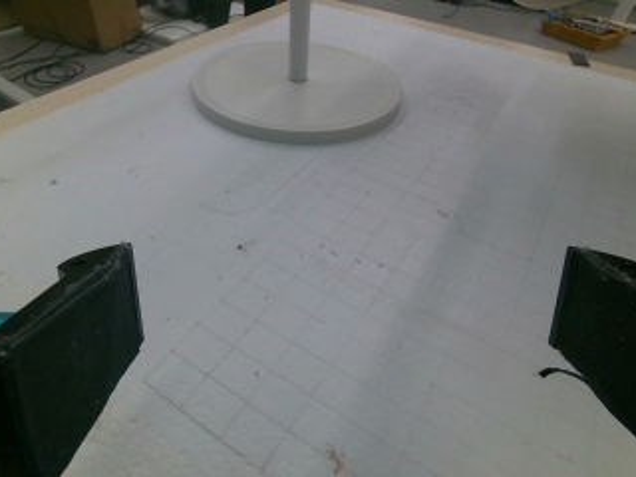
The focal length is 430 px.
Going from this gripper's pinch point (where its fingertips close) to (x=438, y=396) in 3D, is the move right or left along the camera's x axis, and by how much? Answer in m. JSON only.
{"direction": "right", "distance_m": 0.051}

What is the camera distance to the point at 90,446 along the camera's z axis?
174 mm

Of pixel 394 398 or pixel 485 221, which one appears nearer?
pixel 394 398

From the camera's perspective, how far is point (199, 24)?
226.3 cm

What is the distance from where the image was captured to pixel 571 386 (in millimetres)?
218

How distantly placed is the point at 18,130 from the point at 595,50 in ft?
8.477

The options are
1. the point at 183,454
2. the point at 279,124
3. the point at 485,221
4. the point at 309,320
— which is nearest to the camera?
the point at 183,454

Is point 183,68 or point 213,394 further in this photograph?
point 183,68

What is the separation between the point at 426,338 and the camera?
0.760 ft

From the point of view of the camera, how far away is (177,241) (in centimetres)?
27.1

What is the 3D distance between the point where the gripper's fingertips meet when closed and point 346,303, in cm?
13.6

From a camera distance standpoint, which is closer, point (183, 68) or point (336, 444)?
point (336, 444)

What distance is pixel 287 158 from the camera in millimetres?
357

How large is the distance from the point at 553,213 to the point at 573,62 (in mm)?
393

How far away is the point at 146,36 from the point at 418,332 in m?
2.343

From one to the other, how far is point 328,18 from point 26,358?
0.693 m

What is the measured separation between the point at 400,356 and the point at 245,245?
0.117 metres

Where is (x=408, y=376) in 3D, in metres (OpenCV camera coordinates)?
(0.044, 0.068, 0.214)

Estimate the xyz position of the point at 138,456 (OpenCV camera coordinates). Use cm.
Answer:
(-7.4, 9.0, 17.3)

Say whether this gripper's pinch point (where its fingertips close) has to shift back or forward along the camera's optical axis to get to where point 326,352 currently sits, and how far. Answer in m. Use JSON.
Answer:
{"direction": "forward", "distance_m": 0.107}

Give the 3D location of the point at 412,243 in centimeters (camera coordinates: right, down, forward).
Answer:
(6.2, 0.3, 28.9)

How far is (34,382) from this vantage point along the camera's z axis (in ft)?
0.192

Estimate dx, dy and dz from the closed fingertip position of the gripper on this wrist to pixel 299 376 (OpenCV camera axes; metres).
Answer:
(-0.015, 0.061, 0.095)

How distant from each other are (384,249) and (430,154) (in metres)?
0.138

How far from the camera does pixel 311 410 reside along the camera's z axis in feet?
0.642

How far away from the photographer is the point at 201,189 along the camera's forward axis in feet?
1.031

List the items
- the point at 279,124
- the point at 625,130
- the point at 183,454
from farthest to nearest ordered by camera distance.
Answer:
1. the point at 625,130
2. the point at 279,124
3. the point at 183,454
